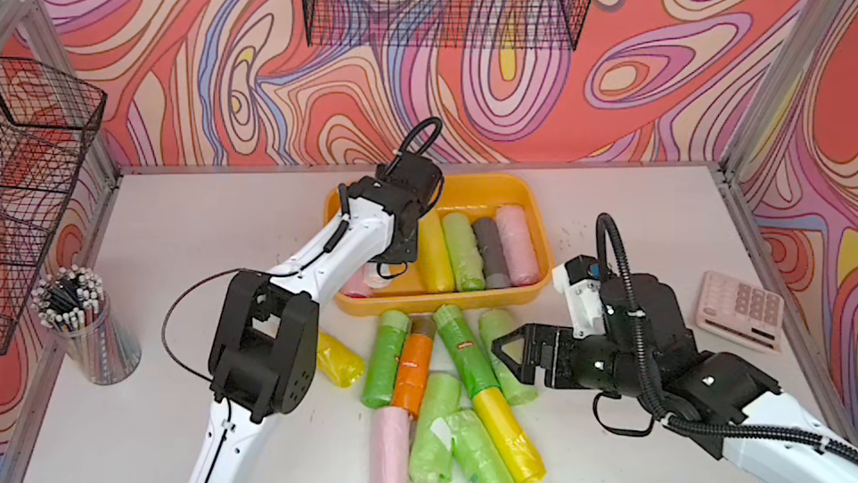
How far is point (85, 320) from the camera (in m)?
0.831
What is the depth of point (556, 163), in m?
1.263
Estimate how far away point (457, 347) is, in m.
0.944
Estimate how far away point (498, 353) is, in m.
0.760
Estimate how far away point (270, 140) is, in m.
1.214
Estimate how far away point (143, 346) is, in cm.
100.0
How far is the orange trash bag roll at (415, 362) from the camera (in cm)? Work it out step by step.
Edges: (404, 410), (426, 315)
Real span ≈ 14.1 cm
Span in pixels = √((426 − 404)² + (410 − 315)²) = 98 px
Focal length ≈ 650 px
Distance from the camera = focal length × real span ÷ span in pixels = 650 × 14.1 ÷ 98 = 93.5 cm
